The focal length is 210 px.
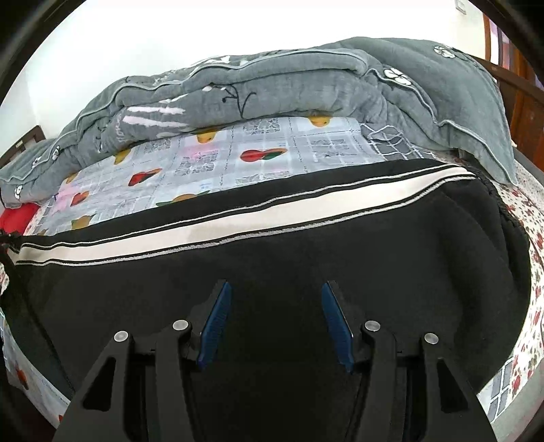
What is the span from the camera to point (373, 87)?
0.336 m

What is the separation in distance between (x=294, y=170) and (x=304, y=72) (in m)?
0.227

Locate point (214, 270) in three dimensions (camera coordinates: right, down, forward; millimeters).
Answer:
(-56, 35, 182)

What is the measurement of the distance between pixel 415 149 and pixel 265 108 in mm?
310

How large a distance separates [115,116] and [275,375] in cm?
63.0

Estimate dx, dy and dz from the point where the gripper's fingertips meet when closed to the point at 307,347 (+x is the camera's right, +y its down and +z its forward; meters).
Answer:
(0.021, 0.045, 0.001)

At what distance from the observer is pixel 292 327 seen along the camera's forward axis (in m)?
0.141

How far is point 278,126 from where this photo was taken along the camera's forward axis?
15.66 inches

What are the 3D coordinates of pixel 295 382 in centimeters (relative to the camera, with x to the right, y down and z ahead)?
(1.3, 10.2, 11.5)

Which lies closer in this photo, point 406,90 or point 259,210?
point 259,210

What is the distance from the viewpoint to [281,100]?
1.181 ft

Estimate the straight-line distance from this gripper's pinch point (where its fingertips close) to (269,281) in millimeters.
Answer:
41

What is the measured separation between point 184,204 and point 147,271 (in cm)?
9.7

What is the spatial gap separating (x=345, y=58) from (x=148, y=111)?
43.3 cm

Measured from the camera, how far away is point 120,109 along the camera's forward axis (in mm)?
368

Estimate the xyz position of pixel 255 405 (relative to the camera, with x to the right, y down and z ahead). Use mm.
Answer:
(-14, 118, 106)

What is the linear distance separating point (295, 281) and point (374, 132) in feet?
1.175

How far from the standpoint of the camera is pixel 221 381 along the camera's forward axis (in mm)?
118

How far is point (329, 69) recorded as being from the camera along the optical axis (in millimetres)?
313

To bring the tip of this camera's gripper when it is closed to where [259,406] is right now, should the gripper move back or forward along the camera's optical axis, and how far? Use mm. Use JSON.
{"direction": "back", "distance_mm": 24}

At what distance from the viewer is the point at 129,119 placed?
0.345 metres

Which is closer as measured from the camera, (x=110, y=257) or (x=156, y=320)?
(x=156, y=320)

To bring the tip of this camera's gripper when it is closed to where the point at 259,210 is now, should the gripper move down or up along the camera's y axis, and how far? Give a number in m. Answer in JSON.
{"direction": "up", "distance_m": 0.059}

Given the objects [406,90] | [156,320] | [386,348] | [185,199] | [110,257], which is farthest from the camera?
[406,90]

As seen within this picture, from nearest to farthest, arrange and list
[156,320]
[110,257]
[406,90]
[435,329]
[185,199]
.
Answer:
[435,329]
[156,320]
[110,257]
[185,199]
[406,90]

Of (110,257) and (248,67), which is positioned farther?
(248,67)

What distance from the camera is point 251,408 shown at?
10.5 cm
